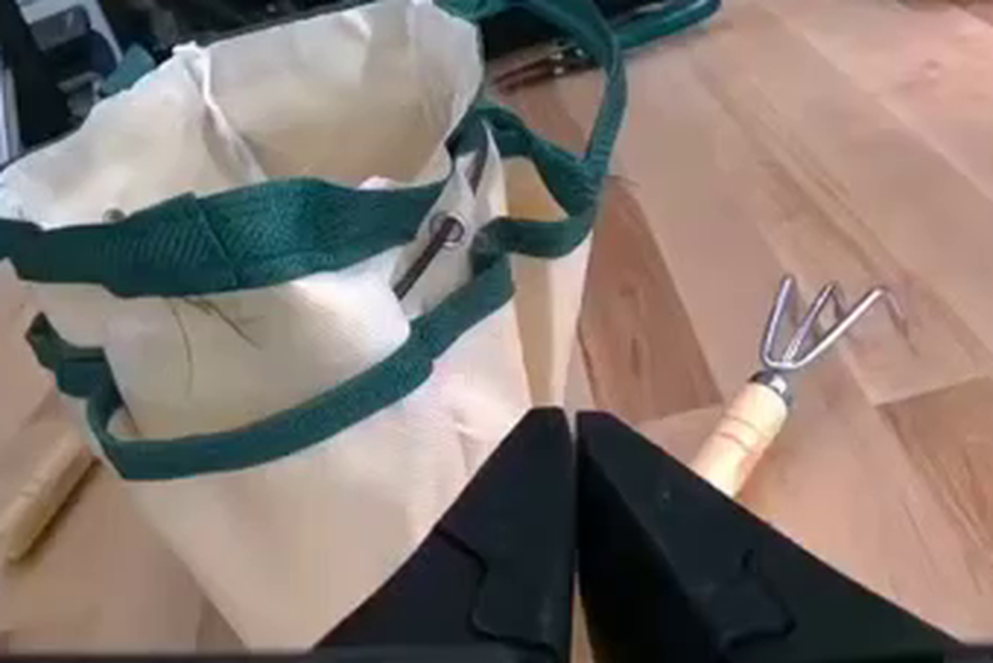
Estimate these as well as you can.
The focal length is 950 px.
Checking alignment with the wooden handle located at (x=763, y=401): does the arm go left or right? right
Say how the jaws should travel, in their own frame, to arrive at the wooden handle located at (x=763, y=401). 7.4cm to the right / 8.3cm down / 16.7cm forward
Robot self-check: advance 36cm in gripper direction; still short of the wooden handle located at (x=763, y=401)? no
